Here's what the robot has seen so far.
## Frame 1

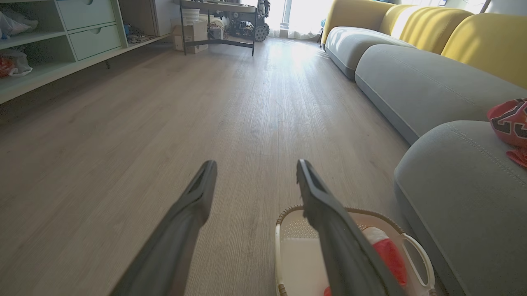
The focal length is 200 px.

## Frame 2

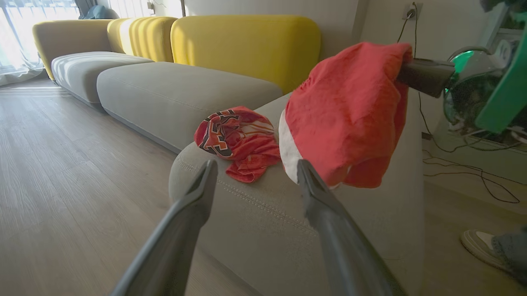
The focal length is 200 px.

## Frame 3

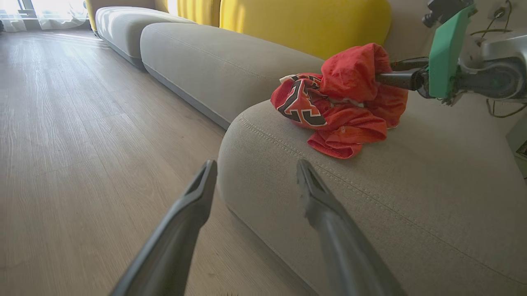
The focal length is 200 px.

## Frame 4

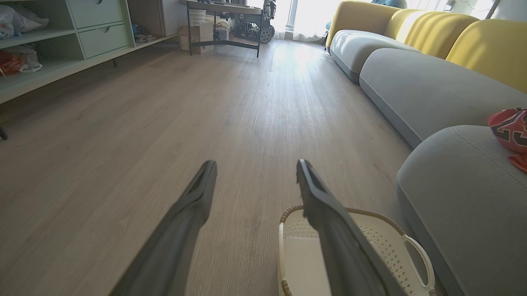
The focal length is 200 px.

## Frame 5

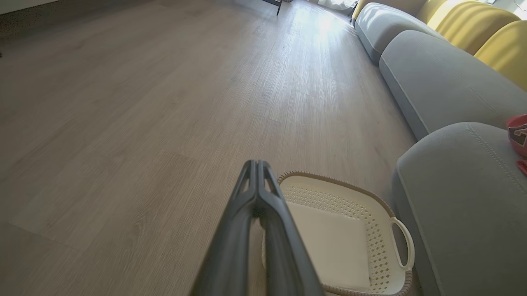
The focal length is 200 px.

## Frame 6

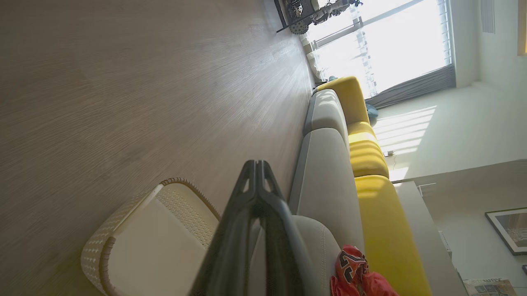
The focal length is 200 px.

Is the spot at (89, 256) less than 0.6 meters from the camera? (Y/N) Y
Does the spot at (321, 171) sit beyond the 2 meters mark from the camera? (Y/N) N
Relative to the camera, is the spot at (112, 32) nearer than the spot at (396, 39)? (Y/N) Y
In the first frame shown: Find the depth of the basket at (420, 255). Around 0.40 meters
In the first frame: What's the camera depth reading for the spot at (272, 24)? Around 3.68 meters
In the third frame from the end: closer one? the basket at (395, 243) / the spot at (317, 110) The basket at (395, 243)
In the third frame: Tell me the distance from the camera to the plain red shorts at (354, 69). Around 0.31 meters
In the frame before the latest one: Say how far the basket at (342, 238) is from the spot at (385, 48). Around 1.73 meters
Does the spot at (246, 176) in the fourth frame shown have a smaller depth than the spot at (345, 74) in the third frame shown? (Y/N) N
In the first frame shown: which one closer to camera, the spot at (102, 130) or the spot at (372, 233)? The spot at (372, 233)
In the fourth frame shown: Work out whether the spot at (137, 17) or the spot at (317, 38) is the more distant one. The spot at (317, 38)
